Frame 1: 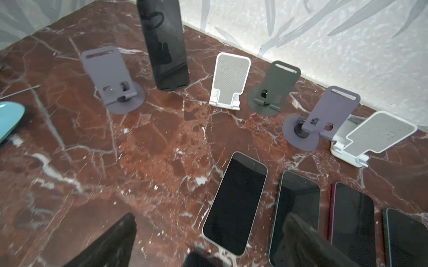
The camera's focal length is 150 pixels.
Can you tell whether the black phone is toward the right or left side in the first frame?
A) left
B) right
B)
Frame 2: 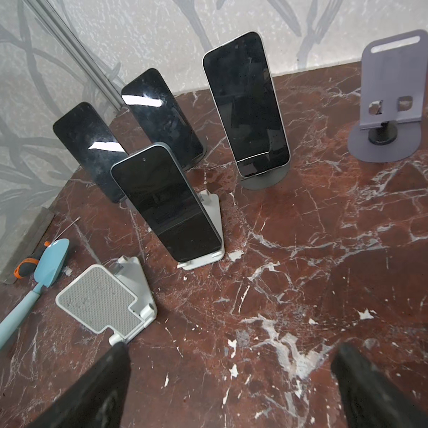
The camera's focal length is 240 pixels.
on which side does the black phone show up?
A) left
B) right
A)
